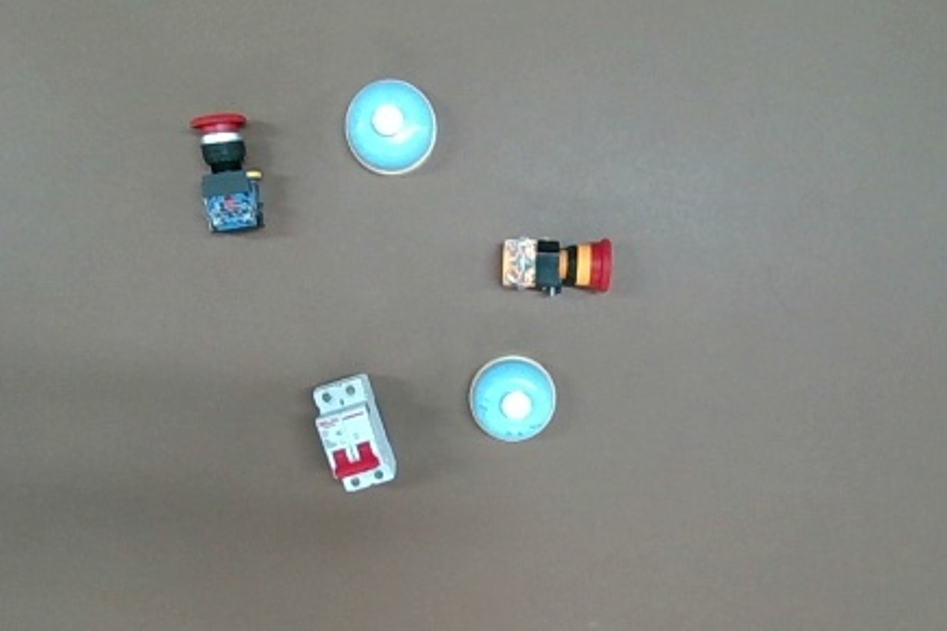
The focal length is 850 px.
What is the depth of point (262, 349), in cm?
62.9
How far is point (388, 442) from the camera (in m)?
0.644
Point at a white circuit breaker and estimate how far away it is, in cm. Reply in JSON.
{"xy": [358, 451], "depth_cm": 57.7}
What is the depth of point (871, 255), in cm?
62.0
